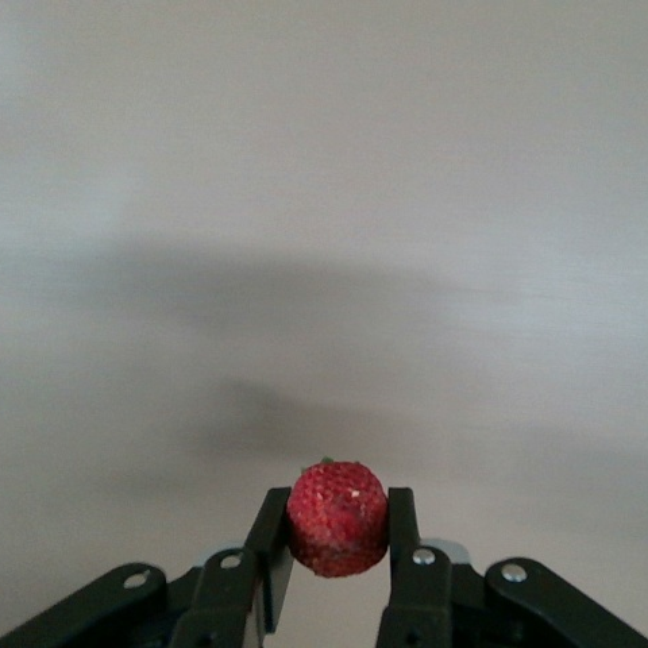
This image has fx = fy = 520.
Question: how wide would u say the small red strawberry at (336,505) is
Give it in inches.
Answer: 1.0 inches

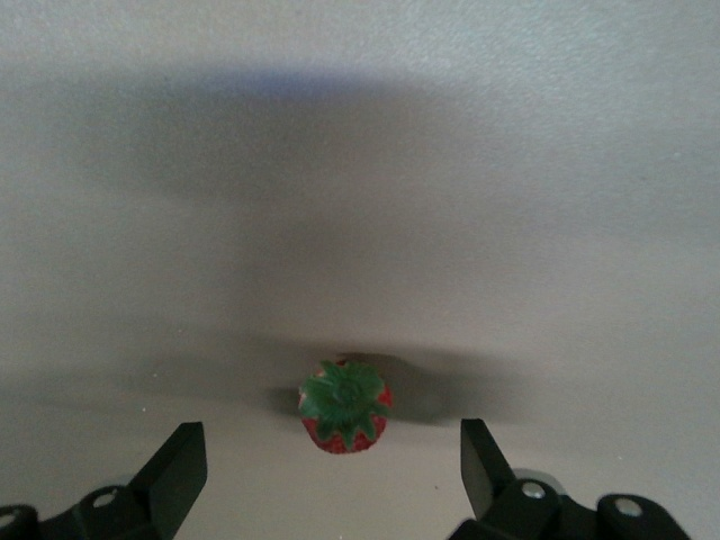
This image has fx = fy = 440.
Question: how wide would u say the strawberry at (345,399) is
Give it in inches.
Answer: 1.1 inches

